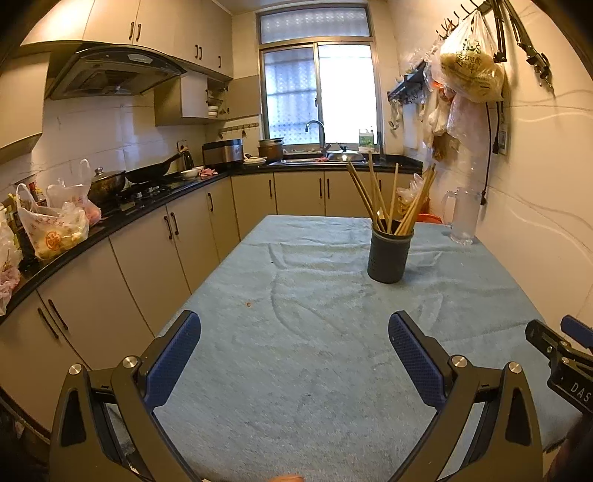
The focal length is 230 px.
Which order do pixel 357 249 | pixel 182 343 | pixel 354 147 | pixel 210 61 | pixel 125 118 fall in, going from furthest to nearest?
pixel 354 147 > pixel 210 61 > pixel 125 118 > pixel 357 249 > pixel 182 343

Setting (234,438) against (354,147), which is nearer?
(234,438)

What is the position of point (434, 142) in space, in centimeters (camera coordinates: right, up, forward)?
(72.7, 54.3, 92.9)

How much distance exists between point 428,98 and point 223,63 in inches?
67.69

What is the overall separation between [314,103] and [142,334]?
2.253 meters

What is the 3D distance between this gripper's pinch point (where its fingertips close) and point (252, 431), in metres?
0.165

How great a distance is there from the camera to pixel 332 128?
6.291 ft

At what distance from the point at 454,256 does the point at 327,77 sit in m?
2.041

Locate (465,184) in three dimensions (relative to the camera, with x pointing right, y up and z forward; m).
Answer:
(0.753, 0.275, 0.769)

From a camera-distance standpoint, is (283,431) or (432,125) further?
(432,125)

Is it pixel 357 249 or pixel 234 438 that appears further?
pixel 357 249

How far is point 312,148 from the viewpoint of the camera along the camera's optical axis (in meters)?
2.032

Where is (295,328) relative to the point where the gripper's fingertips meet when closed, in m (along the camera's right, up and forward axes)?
(0.001, -0.083, 0.187)

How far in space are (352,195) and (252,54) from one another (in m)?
1.710

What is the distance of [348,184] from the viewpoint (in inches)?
59.44

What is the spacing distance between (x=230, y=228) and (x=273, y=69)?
1.647m

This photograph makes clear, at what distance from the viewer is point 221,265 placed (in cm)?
48.3

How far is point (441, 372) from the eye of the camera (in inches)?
2.29

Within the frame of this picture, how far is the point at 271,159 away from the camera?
1.849 meters

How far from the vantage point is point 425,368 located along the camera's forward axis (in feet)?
0.218

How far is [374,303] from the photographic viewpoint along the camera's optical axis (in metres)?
0.353

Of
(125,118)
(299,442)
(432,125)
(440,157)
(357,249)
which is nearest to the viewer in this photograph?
(299,442)

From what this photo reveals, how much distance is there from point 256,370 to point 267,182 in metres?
1.511

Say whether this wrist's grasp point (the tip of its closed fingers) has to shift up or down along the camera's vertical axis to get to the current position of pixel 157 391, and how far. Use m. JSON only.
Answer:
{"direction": "down", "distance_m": 0.017}

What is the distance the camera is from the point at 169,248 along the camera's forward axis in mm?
1058

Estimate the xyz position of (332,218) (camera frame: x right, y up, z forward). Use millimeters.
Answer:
(119, 90, 708)

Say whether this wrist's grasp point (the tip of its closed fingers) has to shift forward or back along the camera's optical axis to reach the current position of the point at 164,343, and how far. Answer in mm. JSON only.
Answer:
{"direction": "back", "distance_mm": 56}
